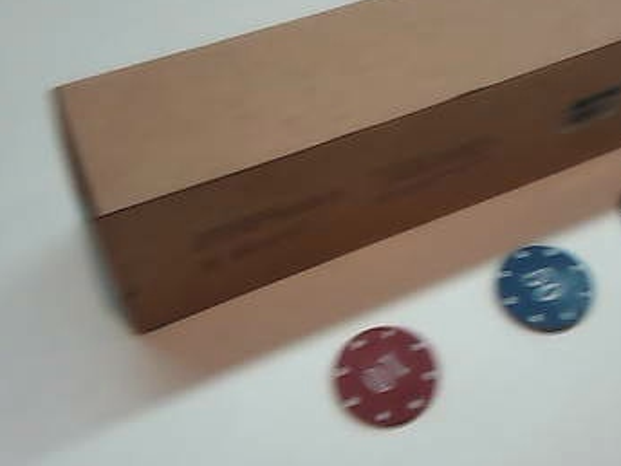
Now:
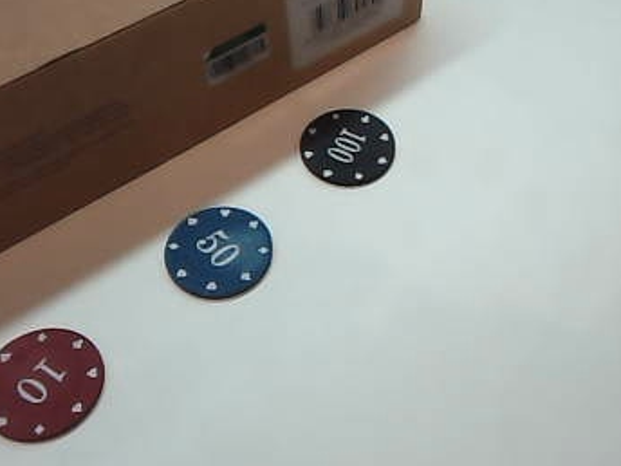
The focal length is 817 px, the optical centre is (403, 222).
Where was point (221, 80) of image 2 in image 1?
[569, 130]
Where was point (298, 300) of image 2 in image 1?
[617, 350]
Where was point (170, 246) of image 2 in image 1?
[503, 273]
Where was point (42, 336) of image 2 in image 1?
[389, 333]
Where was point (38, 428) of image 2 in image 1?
[378, 416]
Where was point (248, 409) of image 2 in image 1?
[568, 442]
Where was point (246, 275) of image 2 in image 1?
[566, 314]
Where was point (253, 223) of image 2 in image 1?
[576, 267]
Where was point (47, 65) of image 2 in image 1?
[456, 99]
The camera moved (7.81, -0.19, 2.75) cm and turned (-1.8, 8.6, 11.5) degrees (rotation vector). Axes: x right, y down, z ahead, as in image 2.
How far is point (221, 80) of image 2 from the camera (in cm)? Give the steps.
Same point in image 1: (569, 130)
Lens distortion: small
With the camera's turn undone = (569, 130) rotated by (1.8, -8.6, -11.5) degrees = (422, 87)
Shift in x = 422 - 221 = 201 px
Pixels from centre = 422 - 403 = 19 px
Depth = (focal length * move right - pixels from centre * move ahead) / shift = (817 * 7.81 - 19 * 2.75) / 201 = (6380.77 - 52.25) / 201 = 6328.52 / 201 = 31.5 cm
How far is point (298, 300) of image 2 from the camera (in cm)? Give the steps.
Same point in image 1: (617, 350)
Lens distortion: small
With the camera's turn undone = (617, 350) rotated by (1.8, -8.6, -11.5) degrees = (508, 289)
Shift in x = 508 - 298 = 210 px
Pixels from centre = 508 - 403 = 105 px
Depth = (focal length * move right - pixels from centre * move ahead) / shift = (817 * 7.81 - 105 * 2.75) / 210 = (6380.77 - 288.75) / 210 = 6092.02 / 210 = 29.0 cm
